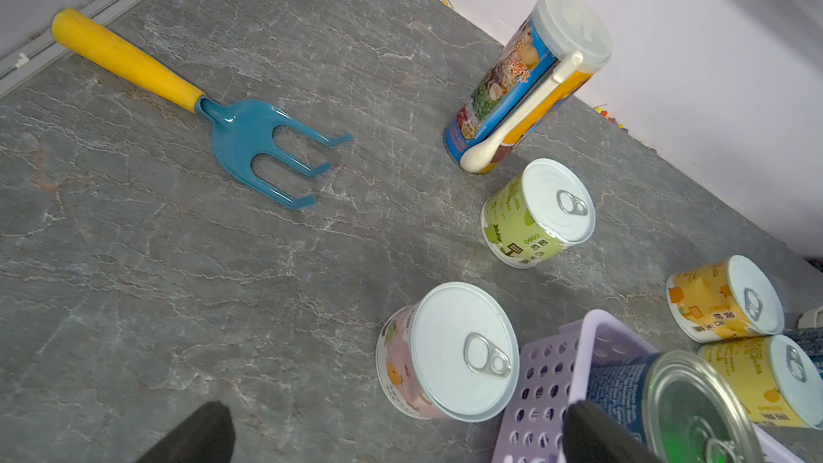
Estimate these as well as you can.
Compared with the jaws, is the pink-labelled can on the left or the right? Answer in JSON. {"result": "right"}
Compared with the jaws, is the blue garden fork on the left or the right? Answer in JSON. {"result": "left"}
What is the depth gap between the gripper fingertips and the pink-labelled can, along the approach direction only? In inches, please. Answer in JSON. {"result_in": 3.7}
